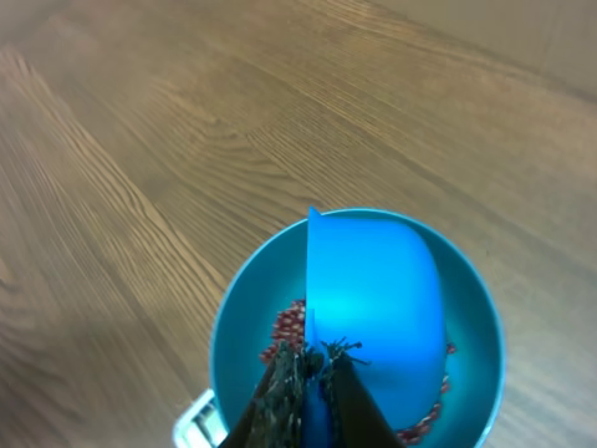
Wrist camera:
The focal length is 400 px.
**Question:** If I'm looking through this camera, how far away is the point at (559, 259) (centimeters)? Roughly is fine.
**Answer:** The point at (559, 259) sits about 31 cm away.

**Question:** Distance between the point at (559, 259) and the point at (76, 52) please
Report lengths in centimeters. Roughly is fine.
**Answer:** 71 cm or so.

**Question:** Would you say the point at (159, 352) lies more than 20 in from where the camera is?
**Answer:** no

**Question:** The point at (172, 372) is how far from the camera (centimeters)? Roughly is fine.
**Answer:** Roughly 35 cm from the viewpoint.

